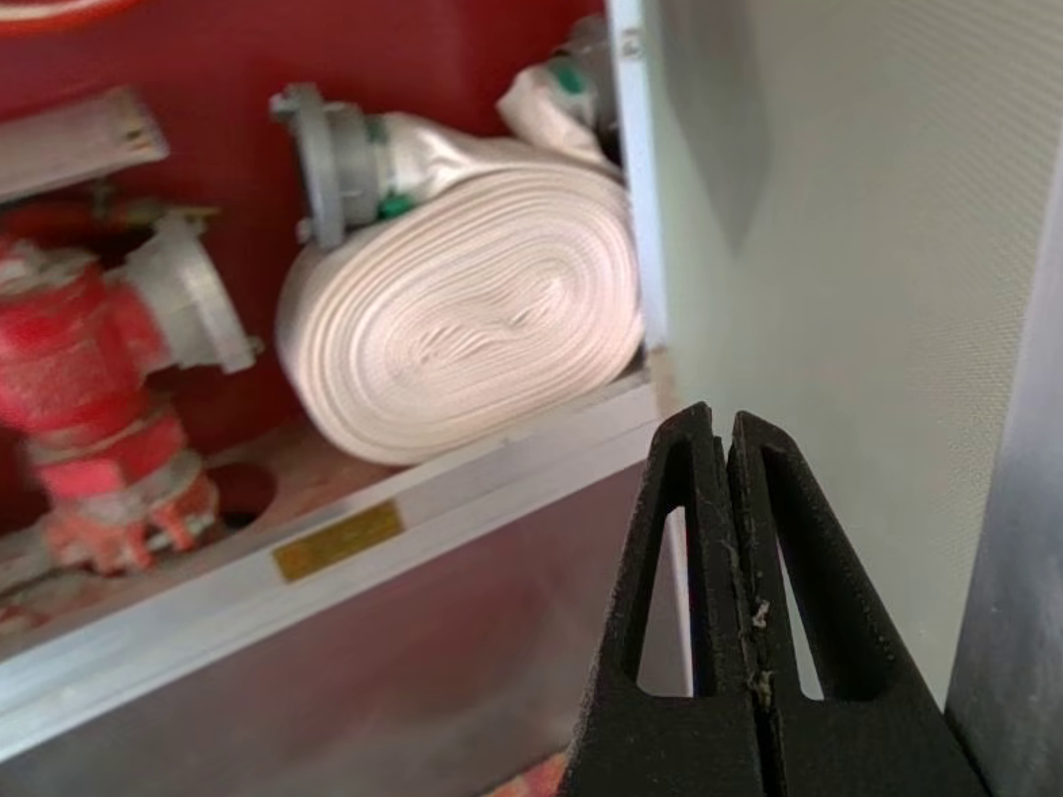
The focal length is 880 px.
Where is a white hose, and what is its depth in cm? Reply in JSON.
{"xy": [462, 319], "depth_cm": 64.8}
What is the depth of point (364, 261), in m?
0.59
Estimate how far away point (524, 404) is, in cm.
69.6
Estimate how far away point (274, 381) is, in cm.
72.0
